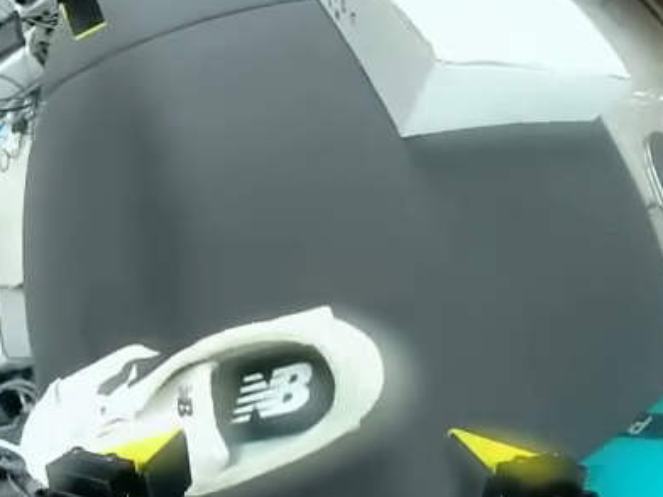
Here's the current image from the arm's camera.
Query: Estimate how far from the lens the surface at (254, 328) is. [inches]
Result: The camera sees the surface at (254, 328) at a depth of 7.3 in.
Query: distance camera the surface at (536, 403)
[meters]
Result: Relative to the camera, the surface at (536, 403) sits at a depth of 0.251 m.
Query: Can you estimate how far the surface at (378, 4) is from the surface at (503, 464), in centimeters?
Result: As the crow flies, the surface at (503, 464) to the surface at (378, 4) is 33.2 cm.
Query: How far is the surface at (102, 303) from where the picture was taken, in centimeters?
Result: The distance from the camera to the surface at (102, 303) is 25.6 cm.
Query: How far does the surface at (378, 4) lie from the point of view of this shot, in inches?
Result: The estimated depth of the surface at (378, 4) from the camera is 10.3 in.
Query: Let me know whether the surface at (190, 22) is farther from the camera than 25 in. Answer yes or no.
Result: No
